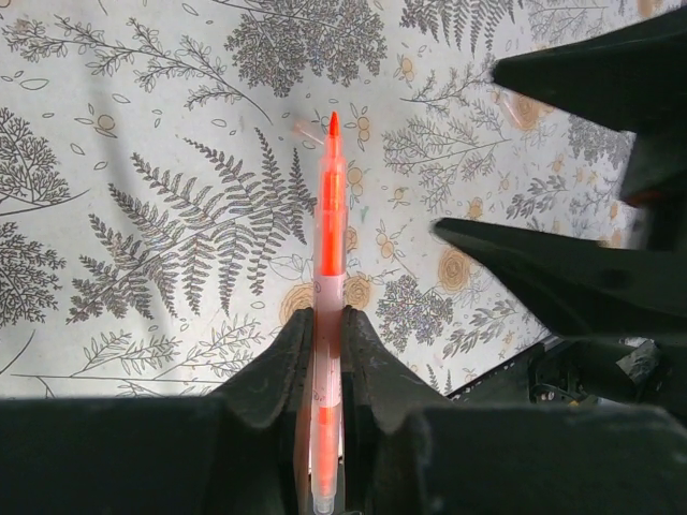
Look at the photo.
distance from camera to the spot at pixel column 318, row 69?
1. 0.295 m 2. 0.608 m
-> 1
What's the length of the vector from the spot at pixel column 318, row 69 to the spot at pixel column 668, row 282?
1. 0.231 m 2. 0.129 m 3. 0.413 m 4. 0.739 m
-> 1
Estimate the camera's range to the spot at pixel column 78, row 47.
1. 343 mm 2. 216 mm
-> 2
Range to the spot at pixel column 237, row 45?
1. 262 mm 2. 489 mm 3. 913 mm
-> 1
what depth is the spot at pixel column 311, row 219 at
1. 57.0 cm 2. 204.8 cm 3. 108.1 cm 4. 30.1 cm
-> 4
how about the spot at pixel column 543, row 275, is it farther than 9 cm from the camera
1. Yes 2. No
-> 1
